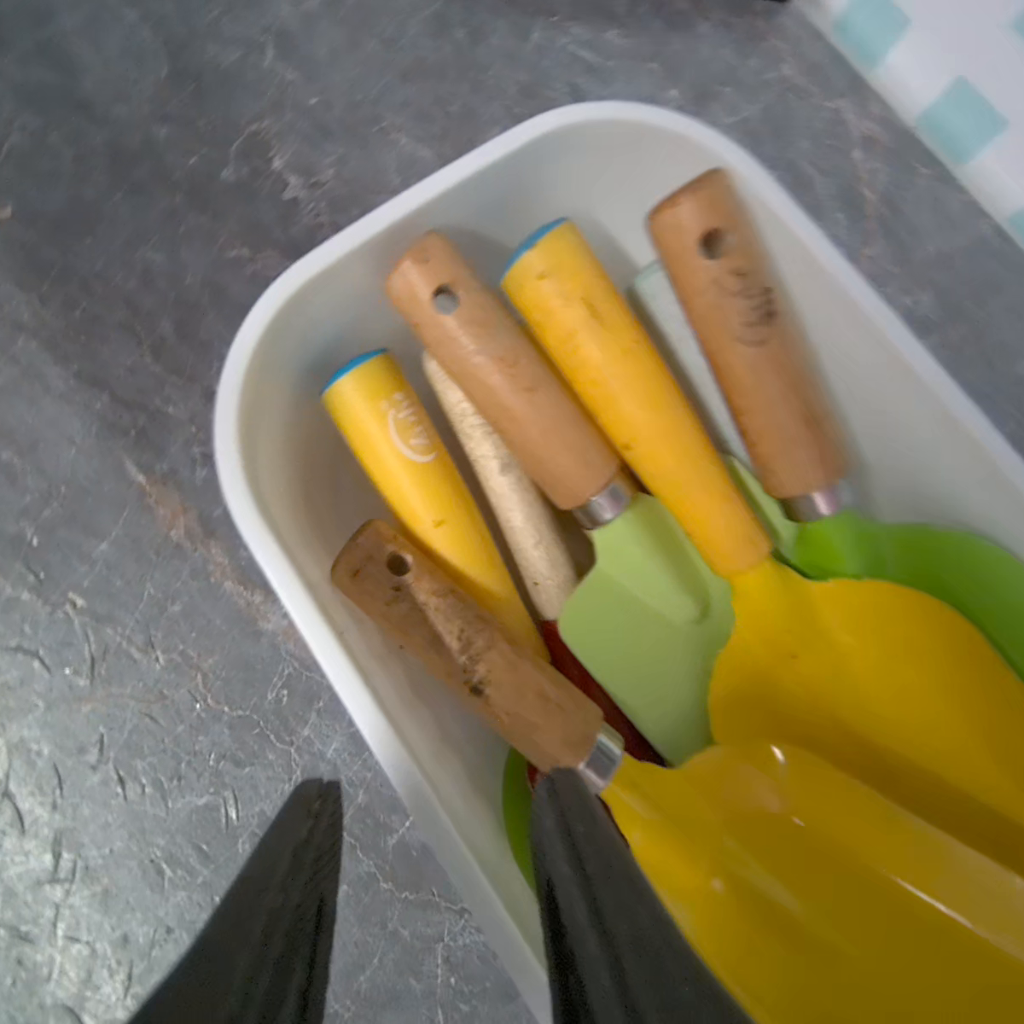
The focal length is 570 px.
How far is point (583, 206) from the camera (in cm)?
17.7
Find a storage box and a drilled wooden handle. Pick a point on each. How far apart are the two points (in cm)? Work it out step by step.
Storage box: pixel (589, 161), depth ≈ 16.8 cm
Drilled wooden handle: pixel (702, 232), depth ≈ 14.8 cm
Difference in the image plane ≈ 3.7 cm
Depth difference = 16.8 − 14.8 = 2.0 cm
Total distance = √(difference in the image plane² + depth difference²) = √(3.7² + 2.0²) = 4.2 cm
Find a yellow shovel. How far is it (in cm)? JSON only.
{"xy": [856, 670], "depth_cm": 14.9}
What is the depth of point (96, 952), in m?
0.17
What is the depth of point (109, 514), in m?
0.20
